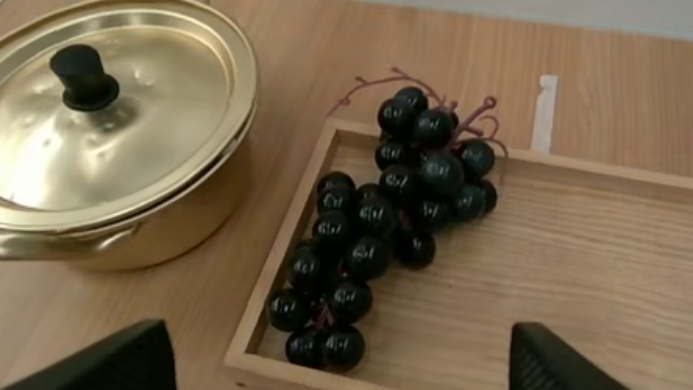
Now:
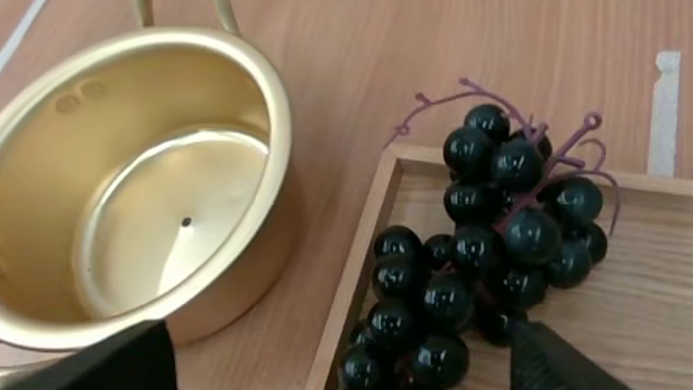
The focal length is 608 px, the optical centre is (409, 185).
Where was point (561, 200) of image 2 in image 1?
[464, 155]
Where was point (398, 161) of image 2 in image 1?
[337, 131]
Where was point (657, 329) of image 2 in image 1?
[531, 261]
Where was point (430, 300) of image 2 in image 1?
[363, 214]
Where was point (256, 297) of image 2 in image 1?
[209, 231]
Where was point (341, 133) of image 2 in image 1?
[287, 115]
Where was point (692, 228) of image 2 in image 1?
[559, 193]
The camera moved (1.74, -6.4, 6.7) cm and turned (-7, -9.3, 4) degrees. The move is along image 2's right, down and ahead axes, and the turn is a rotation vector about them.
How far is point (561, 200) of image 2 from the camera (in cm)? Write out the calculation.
In image 1: (464, 155)
Lens distortion: small
With the camera's turn undone = (464, 155) rotated by (7, 9.3, -4) degrees = (562, 70)
Shift in y = 70 - 200 = -130 px
Pixels from centre = 70 - 185 = -115 px
Depth = (focal length × move down - pixels from centre × move ahead) / shift = (608 × (-6.4) - (-115) × 6.7) / (-130) = (-3891.2 - (-770.5)) / (-130) = -3120.7 / (-130) = 24.0 cm
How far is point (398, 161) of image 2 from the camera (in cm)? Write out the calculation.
In image 1: (337, 131)
Lens distortion: small
With the camera's turn undone = (337, 131) rotated by (7, 9.3, -4) degrees = (429, 57)
Shift in y = 57 - 161 = -104 px
Pixels from centre = 57 - 185 = -128 px
Depth = (focal length × move down - pixels from centre × move ahead) / shift = (608 × (-6.4) - (-128) × 6.7) / (-104) = (-3891.2 - (-857.6)) / (-104) = -3033.6 / (-104) = 29.2 cm
